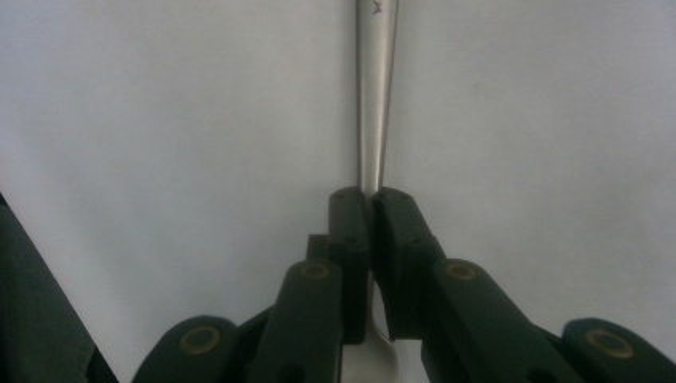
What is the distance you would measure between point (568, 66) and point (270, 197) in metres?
0.10

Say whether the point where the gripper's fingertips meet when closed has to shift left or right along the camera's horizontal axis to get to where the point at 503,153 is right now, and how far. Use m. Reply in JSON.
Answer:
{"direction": "right", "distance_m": 0.044}

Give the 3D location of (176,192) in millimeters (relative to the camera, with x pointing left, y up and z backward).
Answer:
(53, 0, -113)

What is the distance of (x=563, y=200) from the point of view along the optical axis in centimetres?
11.2

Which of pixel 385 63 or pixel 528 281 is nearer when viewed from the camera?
pixel 385 63

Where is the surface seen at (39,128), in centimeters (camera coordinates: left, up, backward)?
(9.7, 2.0, -11.2)

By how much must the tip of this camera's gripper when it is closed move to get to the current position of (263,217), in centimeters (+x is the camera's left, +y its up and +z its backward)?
(3.3, -0.2, -0.2)

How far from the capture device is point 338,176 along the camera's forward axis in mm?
108

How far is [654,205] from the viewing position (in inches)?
4.41

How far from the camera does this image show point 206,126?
0.365ft

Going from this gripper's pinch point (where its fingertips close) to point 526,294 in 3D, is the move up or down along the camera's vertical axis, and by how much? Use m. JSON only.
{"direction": "down", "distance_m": 0.028}

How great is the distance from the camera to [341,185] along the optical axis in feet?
0.36

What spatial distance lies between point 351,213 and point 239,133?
0.05 m

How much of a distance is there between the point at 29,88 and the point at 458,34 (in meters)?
0.14

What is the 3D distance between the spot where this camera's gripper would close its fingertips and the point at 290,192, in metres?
0.03

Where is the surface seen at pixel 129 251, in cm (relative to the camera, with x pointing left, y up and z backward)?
(7.0, -2.0, -11.6)

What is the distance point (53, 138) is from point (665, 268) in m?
0.21

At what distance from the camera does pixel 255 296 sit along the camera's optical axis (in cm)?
11.7

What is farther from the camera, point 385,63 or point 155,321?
point 155,321

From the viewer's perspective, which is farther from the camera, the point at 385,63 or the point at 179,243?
the point at 179,243

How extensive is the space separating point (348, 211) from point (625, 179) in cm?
9.5

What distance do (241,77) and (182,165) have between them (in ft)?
0.11

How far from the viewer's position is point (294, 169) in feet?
0.37

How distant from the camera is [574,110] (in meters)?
0.11

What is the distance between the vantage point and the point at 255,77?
11.0 cm
